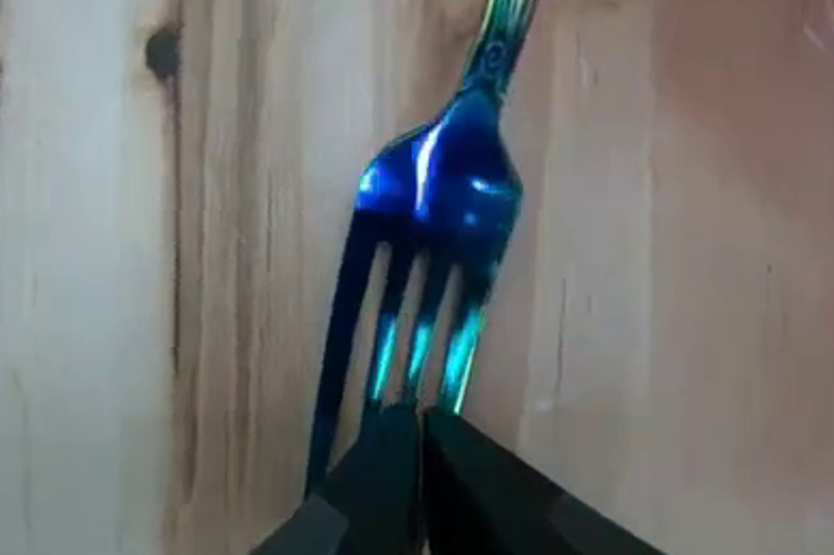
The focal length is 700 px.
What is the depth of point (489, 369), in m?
0.116
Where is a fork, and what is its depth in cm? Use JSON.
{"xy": [438, 191], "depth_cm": 11.2}
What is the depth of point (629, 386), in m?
0.118
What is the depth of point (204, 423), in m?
0.111
